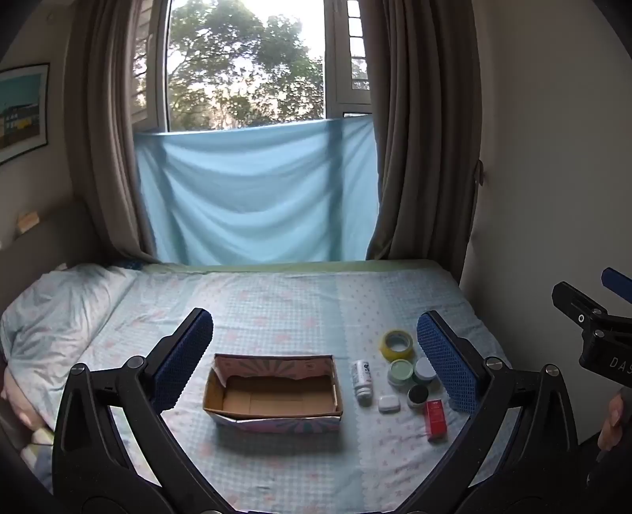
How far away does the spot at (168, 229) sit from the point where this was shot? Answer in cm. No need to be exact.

127 cm

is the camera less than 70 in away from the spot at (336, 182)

yep

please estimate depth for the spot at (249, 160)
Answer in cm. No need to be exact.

111 cm

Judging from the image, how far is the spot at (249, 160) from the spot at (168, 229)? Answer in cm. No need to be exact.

67 cm

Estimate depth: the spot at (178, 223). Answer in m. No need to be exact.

1.25 m

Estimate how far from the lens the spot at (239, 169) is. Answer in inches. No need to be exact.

44 in

